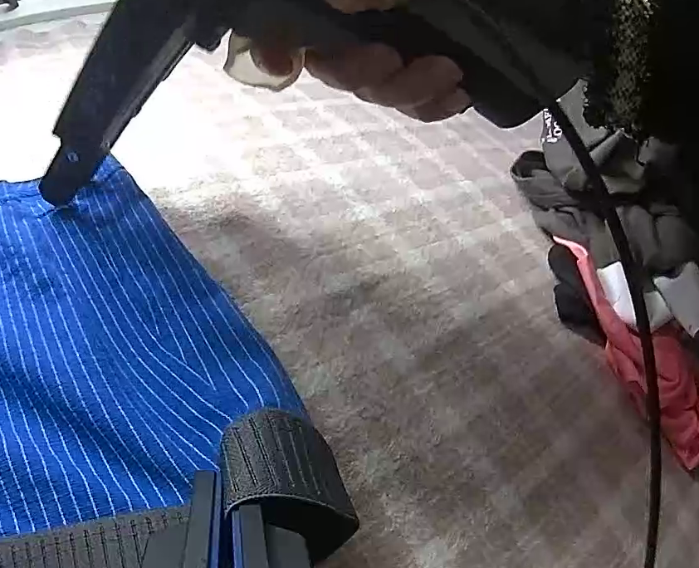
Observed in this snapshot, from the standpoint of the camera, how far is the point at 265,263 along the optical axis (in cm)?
23.6

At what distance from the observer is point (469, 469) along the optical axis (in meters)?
0.189

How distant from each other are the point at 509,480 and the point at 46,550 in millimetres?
171

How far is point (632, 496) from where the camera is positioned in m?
0.203

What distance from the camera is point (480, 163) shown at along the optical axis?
0.378 metres

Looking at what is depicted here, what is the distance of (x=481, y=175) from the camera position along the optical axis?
14.34 inches

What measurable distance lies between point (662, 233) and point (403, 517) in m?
0.222

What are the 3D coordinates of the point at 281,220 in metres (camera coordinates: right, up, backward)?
(-0.034, 0.033, -0.263)

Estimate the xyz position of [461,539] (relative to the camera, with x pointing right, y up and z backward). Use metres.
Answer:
(0.045, -0.089, -0.167)

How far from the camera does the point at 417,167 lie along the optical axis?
1.124 feet

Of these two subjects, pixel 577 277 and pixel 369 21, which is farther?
pixel 577 277

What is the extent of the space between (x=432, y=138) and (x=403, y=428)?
259mm

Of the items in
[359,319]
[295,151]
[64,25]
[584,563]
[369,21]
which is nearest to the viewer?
[369,21]

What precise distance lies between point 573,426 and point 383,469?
4.11 inches

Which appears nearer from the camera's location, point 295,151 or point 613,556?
point 613,556

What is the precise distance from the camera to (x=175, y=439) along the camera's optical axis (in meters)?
0.156

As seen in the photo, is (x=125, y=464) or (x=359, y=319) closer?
(x=125, y=464)

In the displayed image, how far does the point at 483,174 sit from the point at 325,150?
0.122 m

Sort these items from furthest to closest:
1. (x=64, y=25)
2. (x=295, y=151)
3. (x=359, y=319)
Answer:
(x=64, y=25) → (x=295, y=151) → (x=359, y=319)

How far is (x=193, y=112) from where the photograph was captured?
32.3cm

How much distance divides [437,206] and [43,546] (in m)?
0.276

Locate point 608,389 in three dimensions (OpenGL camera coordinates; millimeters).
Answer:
(141, -50, -246)

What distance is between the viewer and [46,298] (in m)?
0.180
